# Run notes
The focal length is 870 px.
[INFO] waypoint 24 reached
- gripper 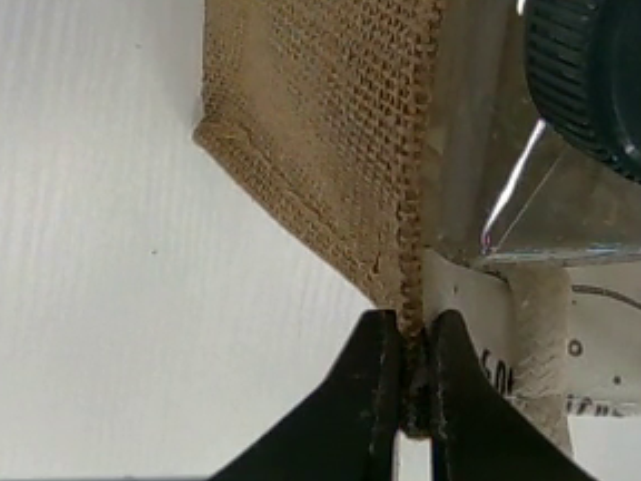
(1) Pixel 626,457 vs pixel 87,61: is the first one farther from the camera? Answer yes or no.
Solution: yes
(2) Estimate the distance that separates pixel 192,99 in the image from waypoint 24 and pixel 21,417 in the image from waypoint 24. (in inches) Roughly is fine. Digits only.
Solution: 5
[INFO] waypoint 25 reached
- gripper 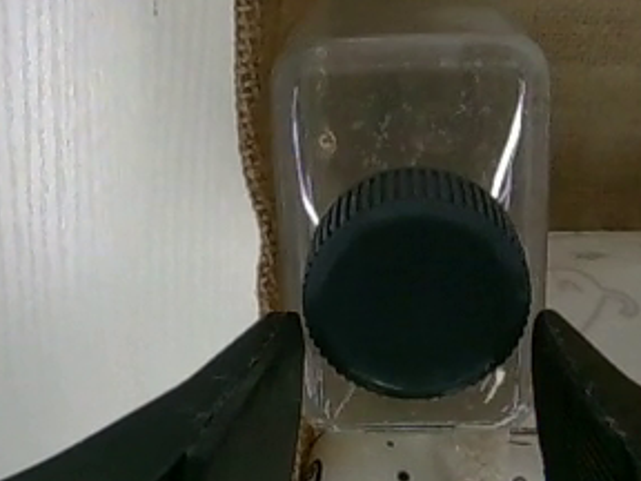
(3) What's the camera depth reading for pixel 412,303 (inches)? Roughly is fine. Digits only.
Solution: 5
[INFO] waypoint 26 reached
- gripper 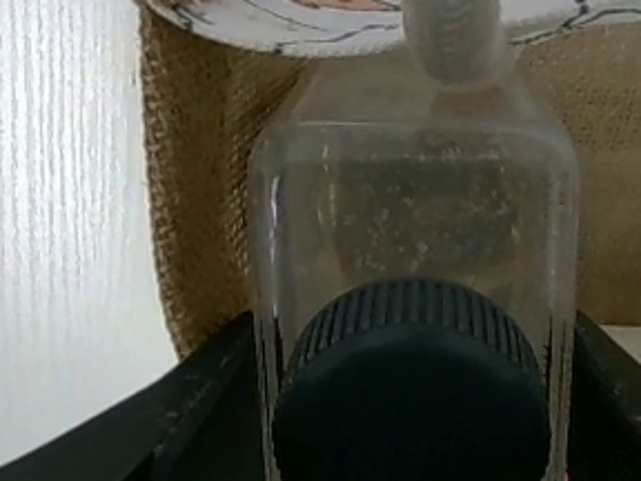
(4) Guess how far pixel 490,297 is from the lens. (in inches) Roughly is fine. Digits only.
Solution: 5
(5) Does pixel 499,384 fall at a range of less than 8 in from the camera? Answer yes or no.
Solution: yes
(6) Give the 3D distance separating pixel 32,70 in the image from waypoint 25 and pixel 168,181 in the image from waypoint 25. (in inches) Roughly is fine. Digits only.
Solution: 2
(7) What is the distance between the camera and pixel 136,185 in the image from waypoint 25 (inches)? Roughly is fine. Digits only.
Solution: 13
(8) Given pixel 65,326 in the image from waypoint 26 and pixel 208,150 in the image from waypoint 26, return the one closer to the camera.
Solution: pixel 208,150 in the image from waypoint 26
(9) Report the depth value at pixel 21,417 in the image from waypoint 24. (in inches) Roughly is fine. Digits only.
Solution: 12
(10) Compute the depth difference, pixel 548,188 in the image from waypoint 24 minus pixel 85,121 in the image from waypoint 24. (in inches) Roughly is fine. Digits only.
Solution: -6
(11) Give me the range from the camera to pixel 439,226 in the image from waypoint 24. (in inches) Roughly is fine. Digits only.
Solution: 5
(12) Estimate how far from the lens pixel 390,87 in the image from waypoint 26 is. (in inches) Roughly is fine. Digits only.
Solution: 5
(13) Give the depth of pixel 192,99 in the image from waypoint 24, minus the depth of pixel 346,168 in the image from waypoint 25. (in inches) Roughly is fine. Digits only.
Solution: 5
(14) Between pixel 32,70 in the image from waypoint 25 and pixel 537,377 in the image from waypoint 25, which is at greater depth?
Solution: pixel 32,70 in the image from waypoint 25
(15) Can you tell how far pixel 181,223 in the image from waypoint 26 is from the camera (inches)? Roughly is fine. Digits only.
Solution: 5
